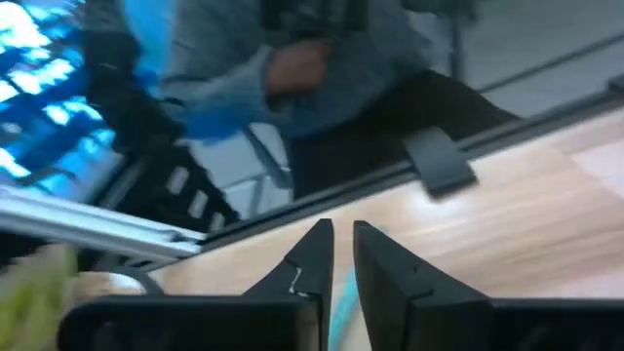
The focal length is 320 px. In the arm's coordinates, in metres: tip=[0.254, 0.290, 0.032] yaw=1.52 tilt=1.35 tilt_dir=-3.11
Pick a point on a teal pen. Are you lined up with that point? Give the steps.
Teal pen: pixel (339, 307)
Spot straight below the gripper: (378, 311)
Offset right in the picture ≈ -0.017 m
Offset up in the picture ≈ 0.005 m
Picture right, in the arm's axes = (cos(yaw), sin(yaw)) = (cos(1.52), sin(1.52)) = (0.051, 0.999)
Picture up, in the arm's axes = (-sin(yaw), cos(yaw)) = (-0.999, 0.051)
Move = offset right × picture right + offset up × picture up = -0.017 × (0.051, 0.999) + 0.005 × (-0.999, 0.051) = (-0.006, -0.017) m
Target = tip + move = (0.254, 0.290) + (-0.006, -0.017) = (0.248, 0.273) m
Length of the move = √((-0.006)² + (-0.017)²) = 0.018 m
Lined up (within 0.02 m)? 0.018 < 0.02, so yes
